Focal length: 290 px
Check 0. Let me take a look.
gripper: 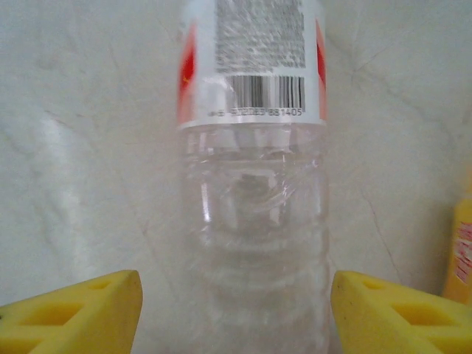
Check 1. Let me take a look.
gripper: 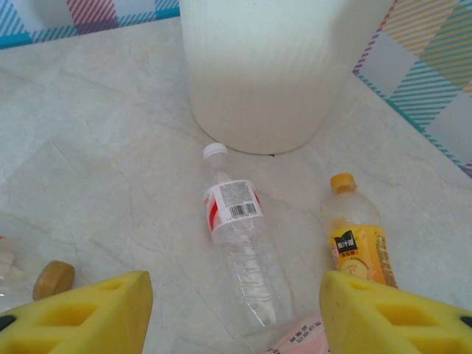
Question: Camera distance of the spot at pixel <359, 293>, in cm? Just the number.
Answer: 7.3

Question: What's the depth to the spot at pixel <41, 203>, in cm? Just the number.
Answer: 35.9

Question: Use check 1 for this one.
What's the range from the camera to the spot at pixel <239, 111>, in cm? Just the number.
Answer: 36.6

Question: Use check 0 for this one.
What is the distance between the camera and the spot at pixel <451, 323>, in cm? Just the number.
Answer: 6.2

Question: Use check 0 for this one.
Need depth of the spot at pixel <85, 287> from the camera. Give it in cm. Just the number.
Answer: 7.8

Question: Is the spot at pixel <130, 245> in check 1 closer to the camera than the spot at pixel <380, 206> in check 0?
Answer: no

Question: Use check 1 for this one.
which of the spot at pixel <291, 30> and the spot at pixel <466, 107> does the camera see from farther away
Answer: spot at pixel <466, 107>

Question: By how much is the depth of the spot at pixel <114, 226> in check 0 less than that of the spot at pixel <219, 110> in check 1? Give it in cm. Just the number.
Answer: 22.1

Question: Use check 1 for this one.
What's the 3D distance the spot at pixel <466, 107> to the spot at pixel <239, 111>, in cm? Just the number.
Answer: 36.7

